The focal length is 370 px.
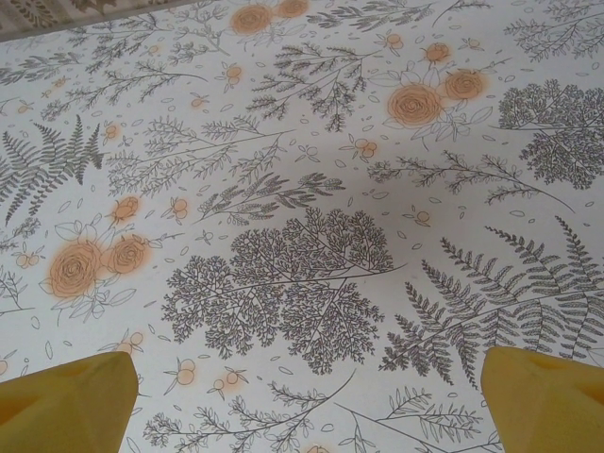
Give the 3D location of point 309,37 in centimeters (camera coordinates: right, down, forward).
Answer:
(0.4, -16.7, 32.5)

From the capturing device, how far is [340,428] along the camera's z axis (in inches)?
8.03

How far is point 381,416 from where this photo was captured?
0.203 metres

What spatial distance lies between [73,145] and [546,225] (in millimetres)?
372

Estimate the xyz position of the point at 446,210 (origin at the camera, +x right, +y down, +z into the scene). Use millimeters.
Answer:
(94, -10, 243)

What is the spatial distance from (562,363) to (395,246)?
0.532 ft

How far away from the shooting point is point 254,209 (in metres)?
0.266

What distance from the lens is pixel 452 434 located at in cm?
19.5

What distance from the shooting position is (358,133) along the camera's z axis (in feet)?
0.911

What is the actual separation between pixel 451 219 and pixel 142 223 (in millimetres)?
221

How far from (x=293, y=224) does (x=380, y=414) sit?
129 mm

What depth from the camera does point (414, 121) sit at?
27.4cm

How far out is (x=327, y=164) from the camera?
27.1 centimetres

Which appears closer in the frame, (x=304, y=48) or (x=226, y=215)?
(x=226, y=215)

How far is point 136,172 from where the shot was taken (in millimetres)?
296

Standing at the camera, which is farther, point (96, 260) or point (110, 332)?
point (96, 260)

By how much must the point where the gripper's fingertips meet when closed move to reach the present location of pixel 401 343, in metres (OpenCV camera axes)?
(0.056, 0.033, 0.123)

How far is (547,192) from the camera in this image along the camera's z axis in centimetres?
23.7

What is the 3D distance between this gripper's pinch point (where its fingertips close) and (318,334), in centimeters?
13.6

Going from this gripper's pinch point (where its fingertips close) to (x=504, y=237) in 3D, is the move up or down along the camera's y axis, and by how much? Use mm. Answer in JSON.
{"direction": "up", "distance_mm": 29}

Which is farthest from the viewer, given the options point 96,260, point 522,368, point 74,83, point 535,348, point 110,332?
point 74,83

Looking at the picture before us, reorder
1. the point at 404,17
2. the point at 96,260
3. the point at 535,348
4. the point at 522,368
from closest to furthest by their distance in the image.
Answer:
the point at 522,368 < the point at 535,348 < the point at 96,260 < the point at 404,17

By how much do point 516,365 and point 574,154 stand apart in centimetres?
22.8

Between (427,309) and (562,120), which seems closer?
(427,309)

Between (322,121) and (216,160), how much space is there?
0.088 meters

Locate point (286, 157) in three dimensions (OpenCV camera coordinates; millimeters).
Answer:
(-14, -52, 279)

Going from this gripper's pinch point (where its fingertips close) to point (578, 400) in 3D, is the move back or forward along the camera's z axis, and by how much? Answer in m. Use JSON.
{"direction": "back", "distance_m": 0.029}
